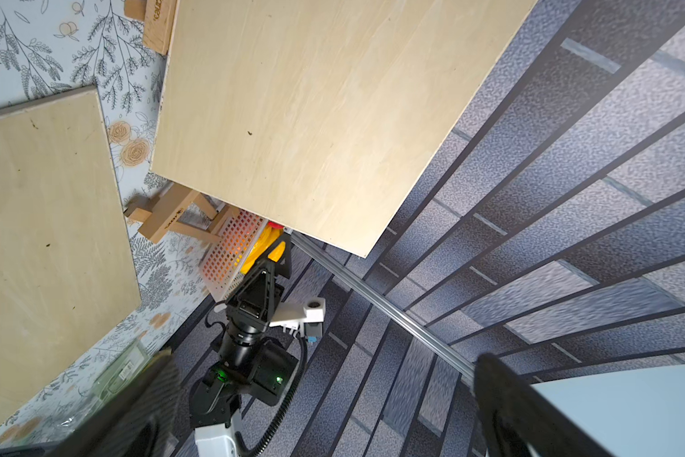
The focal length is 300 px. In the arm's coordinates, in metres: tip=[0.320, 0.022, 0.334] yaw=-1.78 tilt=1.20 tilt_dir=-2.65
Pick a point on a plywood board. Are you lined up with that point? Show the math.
Plywood board: at (344, 33)
Going straight down, the gripper lands: left of the picture
Gap right in the picture ≈ 0.193 m
Gap up in the picture ≈ -0.096 m
Picture right, in the arm's axes = (cos(yaw), sin(yaw)) = (cos(-1.78), sin(-1.78)) = (-0.208, -0.978)
Picture up, in the arm's axes = (-sin(yaw), cos(yaw)) = (0.978, -0.208)
Move = gap right × picture right + gap up × picture up = 0.193 × (-0.208, -0.978) + (-0.096) × (0.978, -0.208) = (-0.134, -0.169) m
Target = tip + move = (0.320, 0.022) + (-0.134, -0.169) = (0.186, -0.147) m
Length of the move = √((-0.134)² + (-0.169)²) = 0.216 m
Lined up (within 0.02 m)? 0.216 ≥ 0.02, so no
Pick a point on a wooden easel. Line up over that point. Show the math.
Wooden easel: at (157, 211)
Going straight down, the gripper lands: left of the picture
Gap right in the picture ≈ -0.014 m, after correcting for the viewing angle (in raw pixels, the point is right of the landing spot)
Gap up in the picture ≈ -0.338 m
Picture right, in the arm's axes = (cos(yaw), sin(yaw)) = (cos(-1.78), sin(-1.78)) = (-0.208, -0.978)
Picture up, in the arm's axes = (-sin(yaw), cos(yaw)) = (0.978, -0.208)
Move = gap right × picture right + gap up × picture up = -0.014 × (-0.208, -0.978) + (-0.338) × (0.978, -0.208) = (-0.328, 0.084) m
Target = tip + move = (0.320, 0.022) + (-0.328, 0.084) = (-0.008, 0.106) m
Length of the move = √((-0.328)² + 0.084²) = 0.339 m
Already lined up (within 0.02 m)? 0.339 ≥ 0.02, so no
